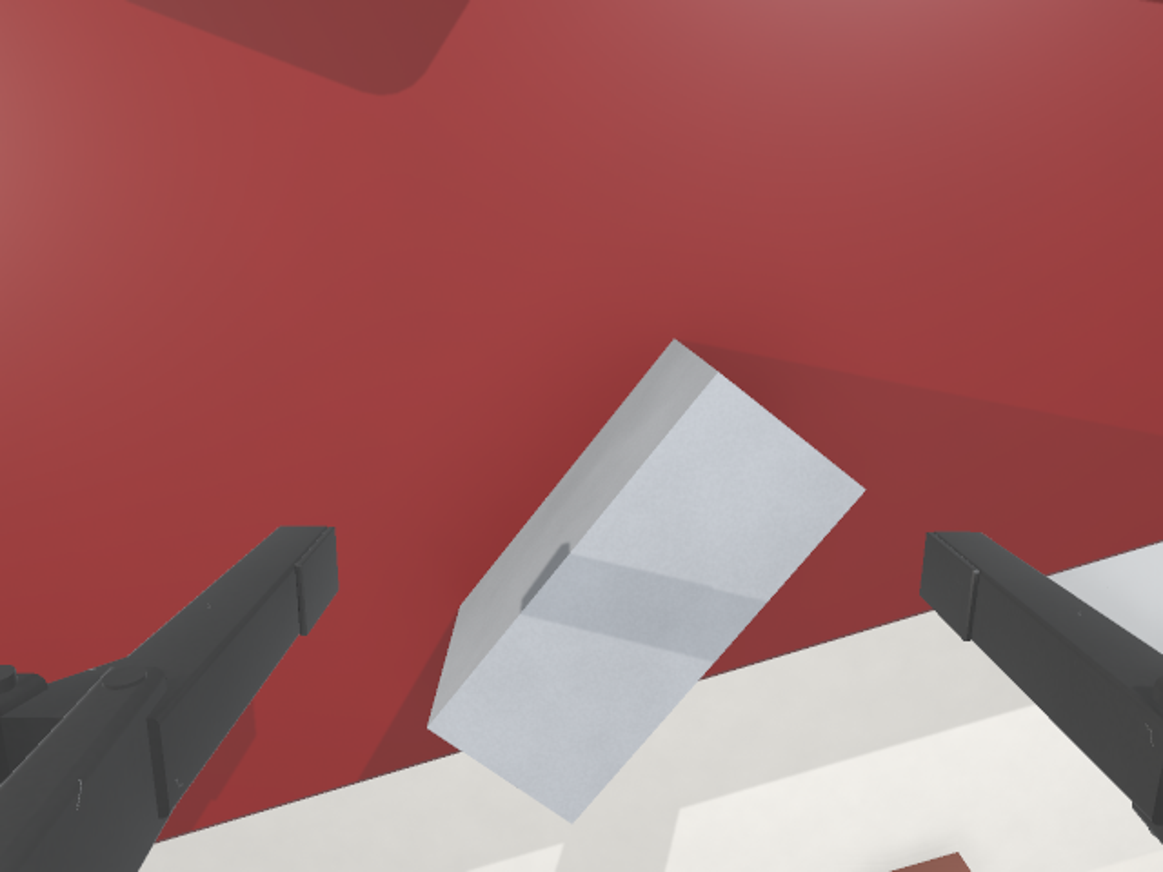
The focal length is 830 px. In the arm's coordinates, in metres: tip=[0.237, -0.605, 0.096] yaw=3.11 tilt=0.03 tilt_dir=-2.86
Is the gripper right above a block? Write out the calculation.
Block: at (631, 582)
Spot straight below the gripper: (623, 533)
Offset right in the picture: about 0.002 m
Offset up in the picture: about -0.011 m
Picture right, in the arm's axes = (cos(yaw), sin(yaw)) = (cos(3.11), sin(3.11)) = (-1.000, 0.032)
Picture up, in the arm's axes = (-sin(yaw), cos(yaw)) = (-0.032, -1.000)
Move = offset right * picture right + offset up * picture up = 0.002 * (-1.000, 0.032) + (-0.011) * (-0.032, -1.000) = (-0.002, 0.011) m
New position = tip + move = (0.237, -0.605) + (-0.002, 0.011) = (0.235, -0.594) m
Length of the move = sqrt((-0.002)^2 + 0.011^2) = 0.011 m
Lined up (within 0.02 m)? 0.011 < 0.02, so yes
